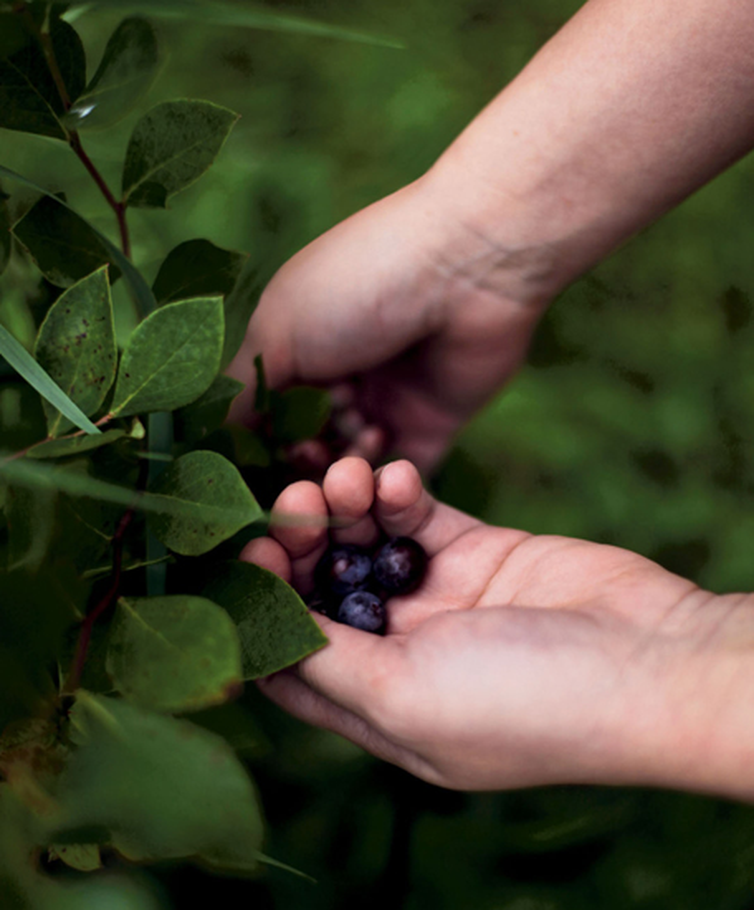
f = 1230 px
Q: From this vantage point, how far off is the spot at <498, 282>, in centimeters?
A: It's about 36.0 centimeters away.
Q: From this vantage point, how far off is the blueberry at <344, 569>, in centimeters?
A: It's about 29.9 centimeters away.
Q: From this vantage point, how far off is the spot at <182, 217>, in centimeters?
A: It's about 36.2 centimeters away.
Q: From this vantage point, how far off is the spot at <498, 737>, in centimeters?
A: It's about 24.6 centimeters away.
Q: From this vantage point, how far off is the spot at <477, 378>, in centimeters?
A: It's about 38.1 centimeters away.
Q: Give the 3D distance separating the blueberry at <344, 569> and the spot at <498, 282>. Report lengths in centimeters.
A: They're about 10.8 centimeters apart.
